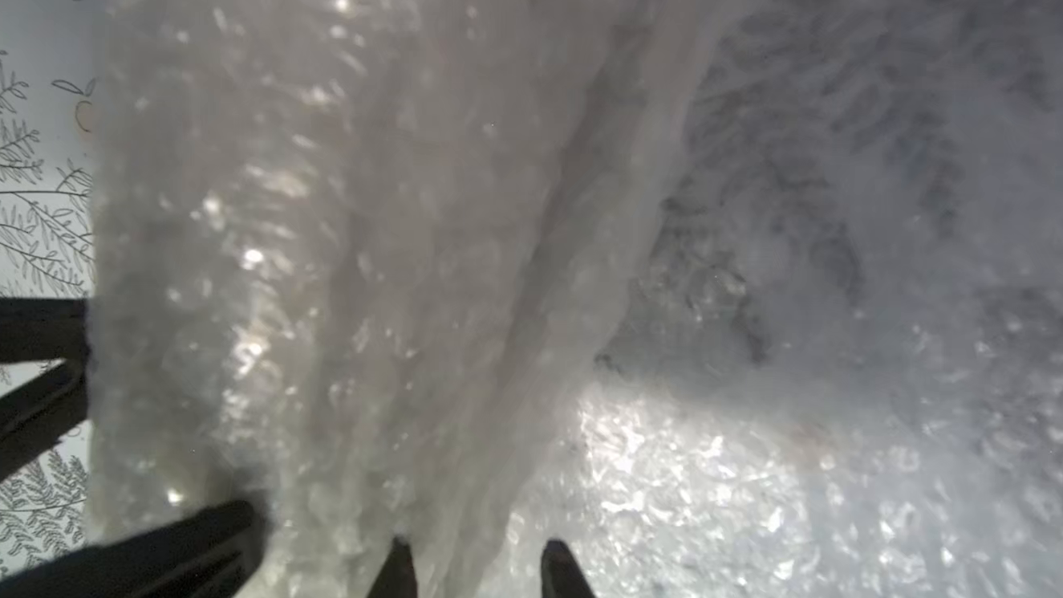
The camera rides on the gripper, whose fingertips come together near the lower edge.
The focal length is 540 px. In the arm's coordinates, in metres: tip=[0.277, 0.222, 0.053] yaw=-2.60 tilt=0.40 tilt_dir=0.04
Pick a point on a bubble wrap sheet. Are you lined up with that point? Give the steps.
Bubble wrap sheet: pixel (878, 471)
Where the gripper would land: (531, 446)
Offset right in the image ≈ 0.070 m
Offset up in the image ≈ 0.009 m (measured in the arm's xy plane; from this camera angle, the point appears below the landing spot)
Image right, in the arm's axes = (cos(yaw), sin(yaw)) = (cos(-2.60), sin(-2.60)) = (-0.857, -0.516)
Image up, in the arm's axes = (-sin(yaw), cos(yaw)) = (0.516, -0.857)
Move = offset right × image right + offset up × image up = 0.070 × (-0.857, -0.516) + 0.009 × (0.516, -0.857) = (-0.055, -0.044) m
New position = tip + move = (0.277, 0.222) + (-0.055, -0.044) = (0.222, 0.178) m
Distance to move = √((-0.055)² + (-0.044)²) = 0.070 m
Lined up (within 0.02 m)? 0.070 ≥ 0.02, so no
